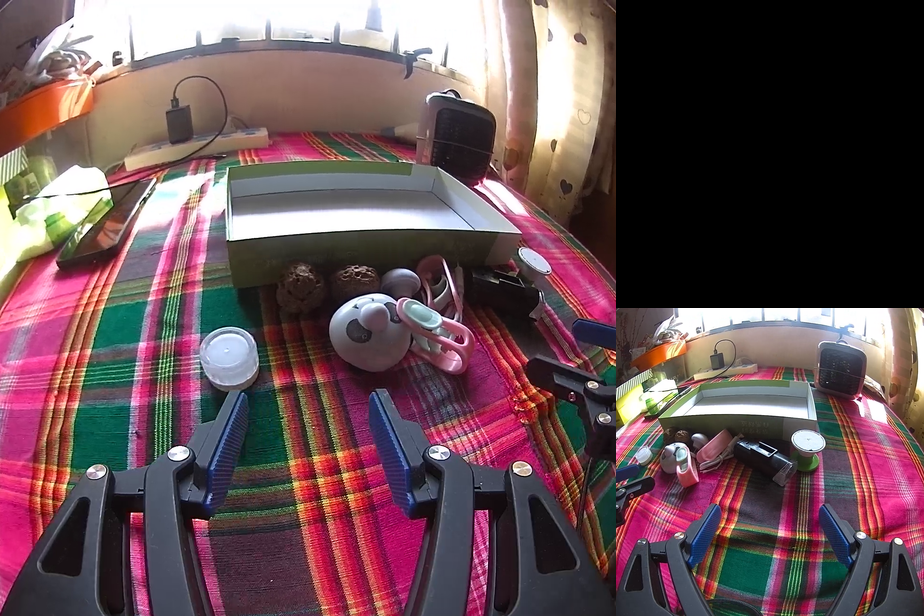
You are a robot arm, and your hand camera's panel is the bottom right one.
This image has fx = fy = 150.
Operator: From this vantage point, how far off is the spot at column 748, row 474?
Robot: 15.0 cm or so.
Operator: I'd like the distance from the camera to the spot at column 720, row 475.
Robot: Looks like 14.8 cm.
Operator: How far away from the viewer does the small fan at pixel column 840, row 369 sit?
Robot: It's 24.0 cm away.
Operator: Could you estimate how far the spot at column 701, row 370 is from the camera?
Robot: The camera is 49.4 cm from the spot at column 701, row 370.
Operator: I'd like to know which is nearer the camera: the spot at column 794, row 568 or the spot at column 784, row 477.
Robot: The spot at column 794, row 568 is closer.
